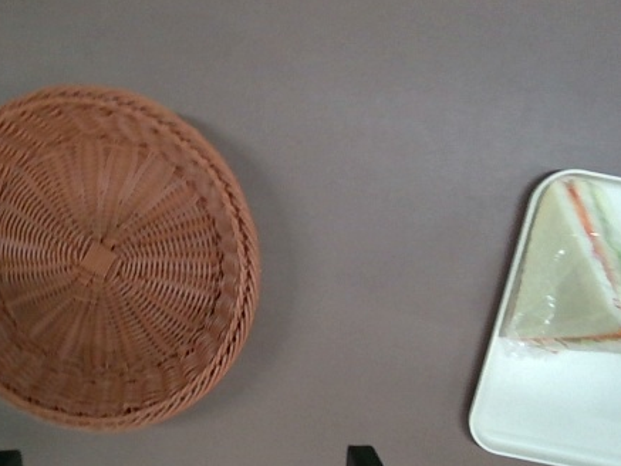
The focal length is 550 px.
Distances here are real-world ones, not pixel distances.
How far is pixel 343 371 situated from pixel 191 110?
278mm

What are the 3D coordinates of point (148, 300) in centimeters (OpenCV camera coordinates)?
(-14.9, 6.2, 49.1)

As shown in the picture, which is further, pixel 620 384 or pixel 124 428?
pixel 620 384

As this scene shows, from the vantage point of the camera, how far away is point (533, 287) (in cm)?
51.1

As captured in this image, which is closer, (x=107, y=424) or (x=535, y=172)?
(x=107, y=424)

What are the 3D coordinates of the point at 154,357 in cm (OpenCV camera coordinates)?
(-14.7, 11.6, 49.9)

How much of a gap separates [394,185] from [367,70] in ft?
0.333

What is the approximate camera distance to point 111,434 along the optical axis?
0.524 metres

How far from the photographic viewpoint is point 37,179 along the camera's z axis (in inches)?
18.71

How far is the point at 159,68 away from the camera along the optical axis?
0.484 meters

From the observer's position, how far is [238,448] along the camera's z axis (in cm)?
52.8

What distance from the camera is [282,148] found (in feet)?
1.625

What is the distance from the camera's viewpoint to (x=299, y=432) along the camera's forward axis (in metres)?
0.527

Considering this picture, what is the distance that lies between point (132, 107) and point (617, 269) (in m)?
0.438

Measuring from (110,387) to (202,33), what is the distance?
0.329m

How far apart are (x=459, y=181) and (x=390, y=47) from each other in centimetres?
13.0

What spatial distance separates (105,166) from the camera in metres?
0.476

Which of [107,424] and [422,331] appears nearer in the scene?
[107,424]

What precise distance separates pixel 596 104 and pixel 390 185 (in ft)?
0.601

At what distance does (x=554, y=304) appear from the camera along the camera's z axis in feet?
1.687

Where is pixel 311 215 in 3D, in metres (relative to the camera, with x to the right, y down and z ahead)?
(0.000, -0.015, 0.503)
